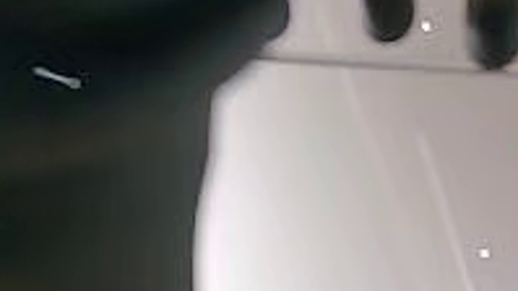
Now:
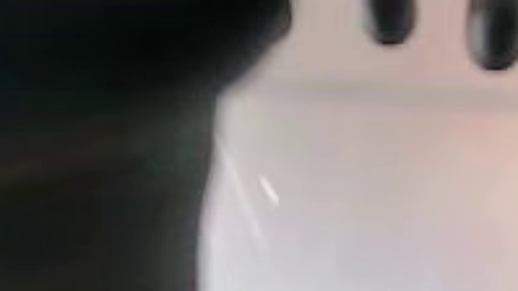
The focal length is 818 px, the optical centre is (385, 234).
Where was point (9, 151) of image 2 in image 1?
on the gripper
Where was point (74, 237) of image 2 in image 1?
on the gripper
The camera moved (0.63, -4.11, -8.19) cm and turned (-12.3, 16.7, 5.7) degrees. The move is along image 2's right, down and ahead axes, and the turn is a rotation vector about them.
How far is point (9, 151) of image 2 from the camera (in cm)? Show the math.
In image 1: it moves with the camera, so can't triangulate
Depth by eye ≈ 6.8 cm
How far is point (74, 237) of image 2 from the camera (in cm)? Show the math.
In image 1: it moves with the camera, so can't triangulate
Depth by eye ≈ 8.0 cm
